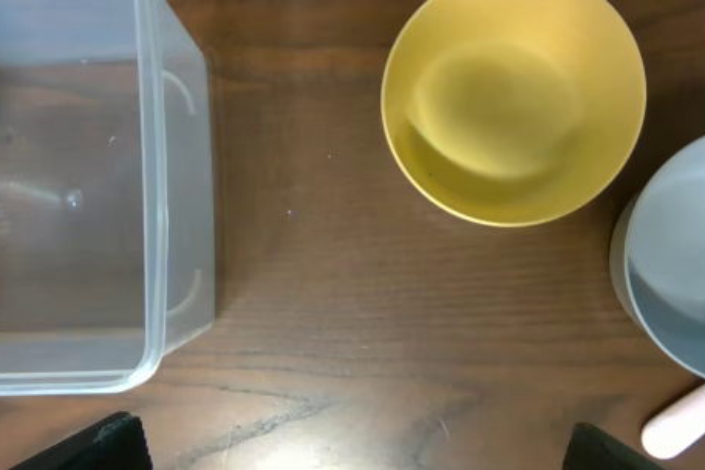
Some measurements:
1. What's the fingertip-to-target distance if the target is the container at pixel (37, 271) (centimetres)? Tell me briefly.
The container at pixel (37, 271) lies roughly 27.6 cm from the fingertips.
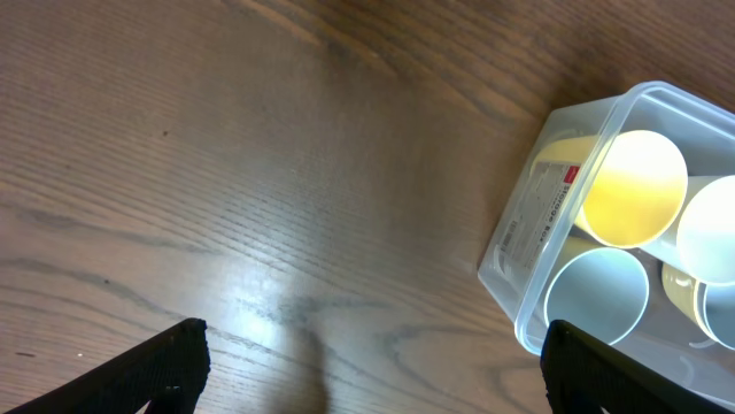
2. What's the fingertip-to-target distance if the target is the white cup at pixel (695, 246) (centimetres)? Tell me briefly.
The white cup at pixel (695, 246) lies roughly 27.3 cm from the fingertips.
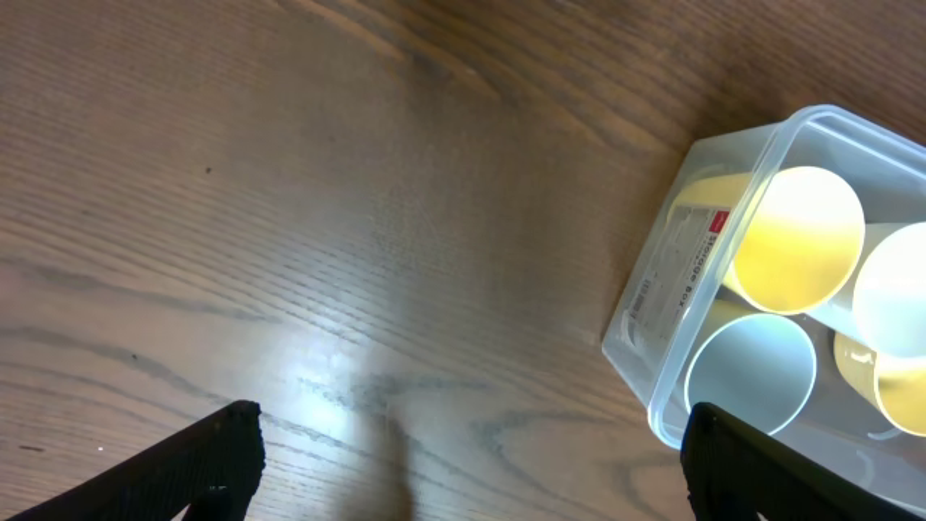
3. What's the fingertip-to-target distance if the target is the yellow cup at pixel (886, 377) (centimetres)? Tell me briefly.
The yellow cup at pixel (886, 377) lies roughly 35.7 cm from the fingertips.
